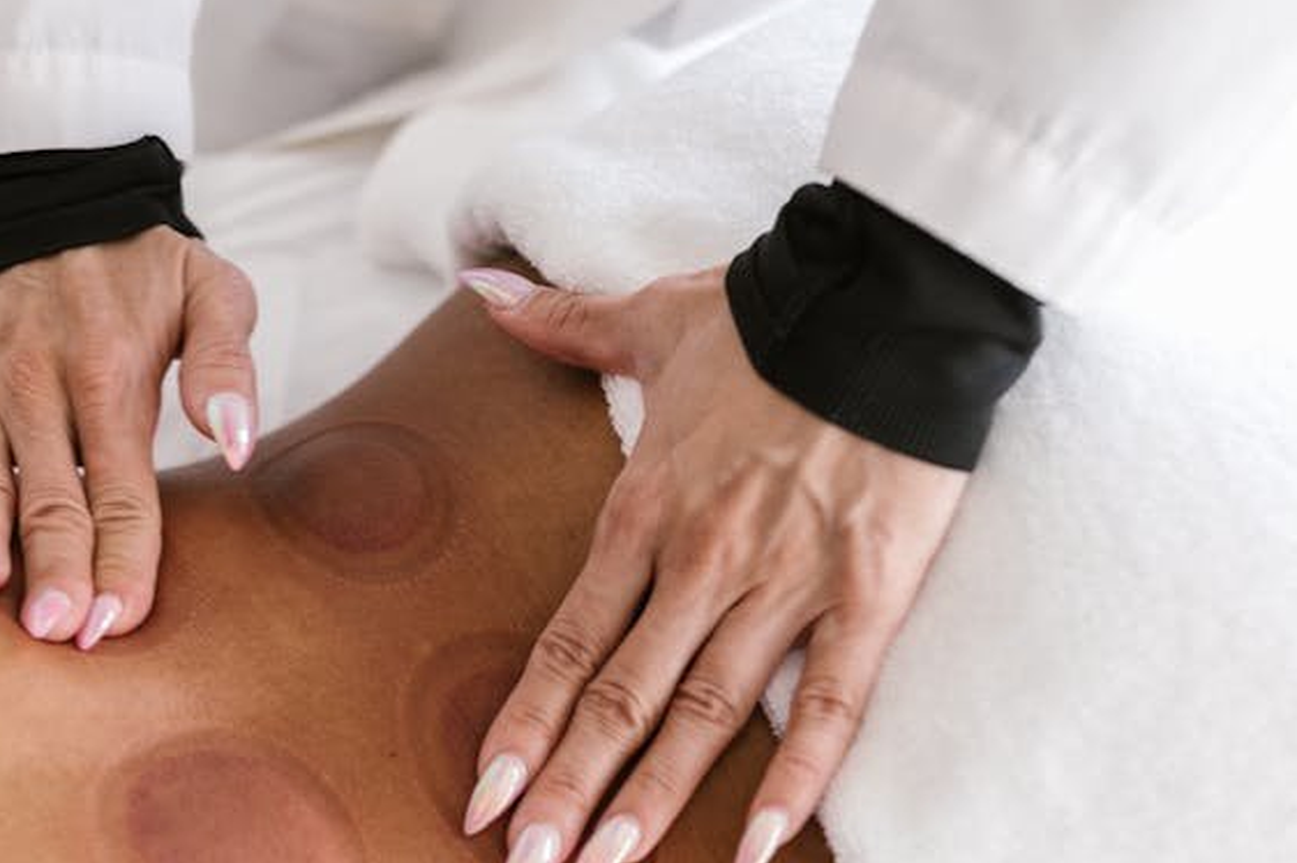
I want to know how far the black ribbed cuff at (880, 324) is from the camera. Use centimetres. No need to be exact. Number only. 63
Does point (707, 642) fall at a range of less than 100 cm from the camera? yes
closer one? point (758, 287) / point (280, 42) point (758, 287)
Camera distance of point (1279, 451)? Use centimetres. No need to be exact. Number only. 61
